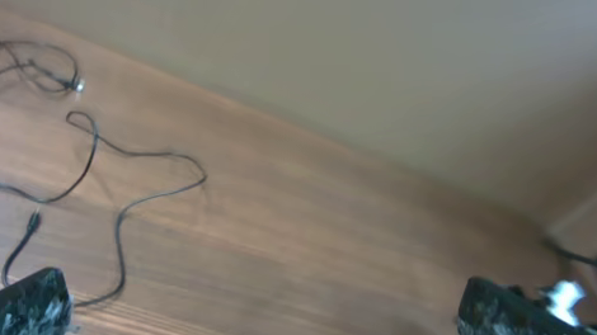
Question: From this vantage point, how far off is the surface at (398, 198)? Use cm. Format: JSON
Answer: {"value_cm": 84.5}

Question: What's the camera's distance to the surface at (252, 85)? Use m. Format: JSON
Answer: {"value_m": 0.831}

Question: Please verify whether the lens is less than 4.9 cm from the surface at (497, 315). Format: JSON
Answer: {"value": false}

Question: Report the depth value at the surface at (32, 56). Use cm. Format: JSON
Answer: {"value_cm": 61.8}

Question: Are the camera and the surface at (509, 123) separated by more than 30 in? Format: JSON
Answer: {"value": true}

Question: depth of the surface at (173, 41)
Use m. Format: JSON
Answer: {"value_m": 0.760}

